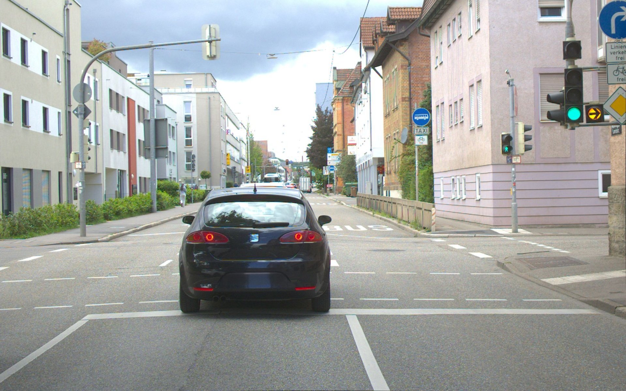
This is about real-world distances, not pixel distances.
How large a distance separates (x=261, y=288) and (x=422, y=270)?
783cm

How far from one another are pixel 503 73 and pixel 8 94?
78.8 ft

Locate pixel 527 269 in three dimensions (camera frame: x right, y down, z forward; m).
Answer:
(3.65, 1.30, 18.83)

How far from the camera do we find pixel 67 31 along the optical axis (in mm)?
59419

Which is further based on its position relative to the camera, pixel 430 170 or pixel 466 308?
pixel 430 170

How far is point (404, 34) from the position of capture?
63895 millimetres

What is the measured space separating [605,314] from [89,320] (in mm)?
5950

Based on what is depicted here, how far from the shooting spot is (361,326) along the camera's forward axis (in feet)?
38.8

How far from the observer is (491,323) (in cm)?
1215

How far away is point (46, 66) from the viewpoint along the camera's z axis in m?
54.5

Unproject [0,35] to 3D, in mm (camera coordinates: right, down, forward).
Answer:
(-12829, -6433, 46232)

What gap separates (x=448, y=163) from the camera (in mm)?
43323

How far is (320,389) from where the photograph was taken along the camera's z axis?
8250 millimetres

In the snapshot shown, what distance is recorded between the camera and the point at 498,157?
32.2m

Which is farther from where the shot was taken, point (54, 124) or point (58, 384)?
point (54, 124)

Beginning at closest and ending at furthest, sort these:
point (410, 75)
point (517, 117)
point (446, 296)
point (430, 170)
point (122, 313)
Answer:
point (122, 313) < point (446, 296) < point (517, 117) < point (430, 170) < point (410, 75)

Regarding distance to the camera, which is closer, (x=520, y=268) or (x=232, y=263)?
(x=232, y=263)

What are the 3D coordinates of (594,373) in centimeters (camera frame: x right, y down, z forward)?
(228, 145, 899)

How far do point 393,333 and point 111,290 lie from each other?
6.37 meters

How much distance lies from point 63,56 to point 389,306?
47.9 m

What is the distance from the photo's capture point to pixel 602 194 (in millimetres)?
31716

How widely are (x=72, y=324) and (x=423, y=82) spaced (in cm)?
4553

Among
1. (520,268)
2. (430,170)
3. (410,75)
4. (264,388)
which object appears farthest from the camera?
(410,75)
